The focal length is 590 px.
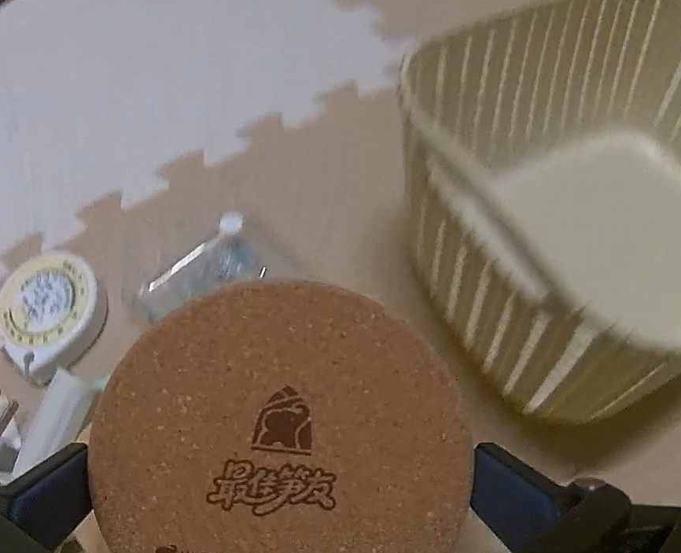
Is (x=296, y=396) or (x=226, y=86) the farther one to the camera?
(x=226, y=86)

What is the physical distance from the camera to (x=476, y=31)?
20.2 cm

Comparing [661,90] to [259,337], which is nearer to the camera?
[259,337]

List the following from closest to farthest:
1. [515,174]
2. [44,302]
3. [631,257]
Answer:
1. [44,302]
2. [631,257]
3. [515,174]

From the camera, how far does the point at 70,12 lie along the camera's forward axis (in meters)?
0.382

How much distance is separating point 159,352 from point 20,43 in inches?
14.24

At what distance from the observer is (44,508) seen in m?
0.102

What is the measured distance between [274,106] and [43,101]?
0.153 metres

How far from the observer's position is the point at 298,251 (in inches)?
10.34

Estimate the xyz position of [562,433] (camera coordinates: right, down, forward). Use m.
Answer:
(0.090, 0.061, 0.217)

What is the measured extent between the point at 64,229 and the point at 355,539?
22.2cm

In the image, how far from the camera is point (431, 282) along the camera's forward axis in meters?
0.234

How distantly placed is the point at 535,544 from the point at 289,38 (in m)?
0.333

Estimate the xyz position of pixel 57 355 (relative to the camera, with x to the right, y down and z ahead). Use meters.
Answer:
(-0.118, 0.033, 0.225)

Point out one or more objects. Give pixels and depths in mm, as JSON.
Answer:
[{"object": "coaster", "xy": [279, 448], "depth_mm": 132}]

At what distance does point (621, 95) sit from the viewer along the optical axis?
0.273 m

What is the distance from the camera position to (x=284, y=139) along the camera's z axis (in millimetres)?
300

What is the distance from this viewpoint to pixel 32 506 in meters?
0.097
